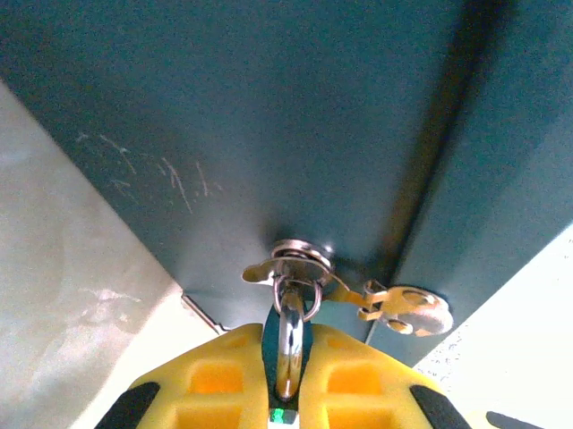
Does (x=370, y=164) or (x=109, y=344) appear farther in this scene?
(x=109, y=344)

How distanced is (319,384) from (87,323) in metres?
0.050

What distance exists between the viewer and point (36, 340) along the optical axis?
63 millimetres

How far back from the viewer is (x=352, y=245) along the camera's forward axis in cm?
6.4

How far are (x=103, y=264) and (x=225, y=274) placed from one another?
28 mm

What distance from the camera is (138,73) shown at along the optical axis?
4.3cm

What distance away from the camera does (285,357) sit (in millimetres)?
67

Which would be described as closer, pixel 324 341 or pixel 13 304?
pixel 13 304

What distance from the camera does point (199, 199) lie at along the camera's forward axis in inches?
2.52

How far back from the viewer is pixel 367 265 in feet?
0.224

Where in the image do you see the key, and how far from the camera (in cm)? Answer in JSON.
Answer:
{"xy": [407, 311], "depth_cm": 7.4}

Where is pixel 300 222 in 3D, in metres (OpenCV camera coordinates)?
(0.003, 0.001, 0.062)

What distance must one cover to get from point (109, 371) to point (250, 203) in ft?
0.195

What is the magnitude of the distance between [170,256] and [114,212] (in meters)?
0.019

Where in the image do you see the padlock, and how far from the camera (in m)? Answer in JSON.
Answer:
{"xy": [289, 366], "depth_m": 0.068}

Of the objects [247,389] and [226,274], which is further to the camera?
[226,274]

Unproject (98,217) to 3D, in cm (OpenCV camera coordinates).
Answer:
(-3.7, 0.0, 7.2)

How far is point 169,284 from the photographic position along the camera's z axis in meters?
0.104

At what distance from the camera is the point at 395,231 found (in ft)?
0.190

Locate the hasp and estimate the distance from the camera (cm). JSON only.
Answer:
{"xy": [291, 260], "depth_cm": 6.6}
